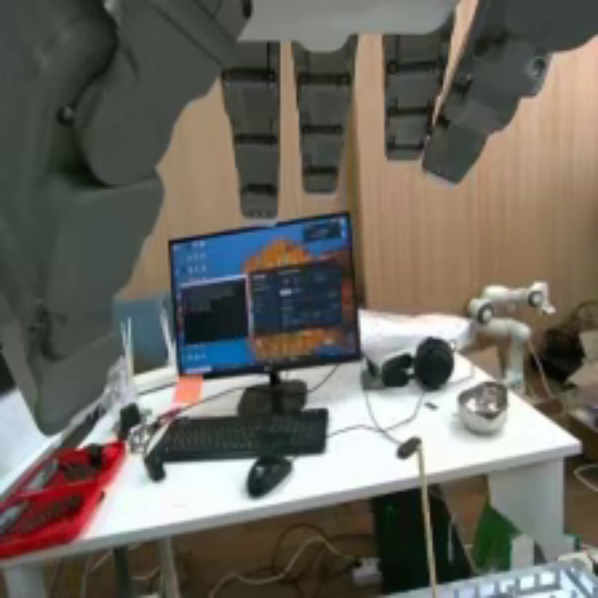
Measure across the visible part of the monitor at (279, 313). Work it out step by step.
True span ≈ 53.0 cm
Opposite edges: (177, 322), (355, 307)
Span in pixels = sqrt((355 - 177)^2 + (322 - 307)^2) = 179 px
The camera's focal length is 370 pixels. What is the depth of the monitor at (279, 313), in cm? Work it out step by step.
Distance from the camera = focal length * true span / span in pixels = 370 * 53.0 / 179 = 109.6 cm
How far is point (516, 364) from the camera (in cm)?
252.3
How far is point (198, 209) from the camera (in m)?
2.641
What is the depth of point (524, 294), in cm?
253.9
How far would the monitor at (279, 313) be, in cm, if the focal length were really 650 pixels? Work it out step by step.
Distance from the camera = focal length * true span / span in pixels = 650 * 53.0 / 179 = 192.5 cm
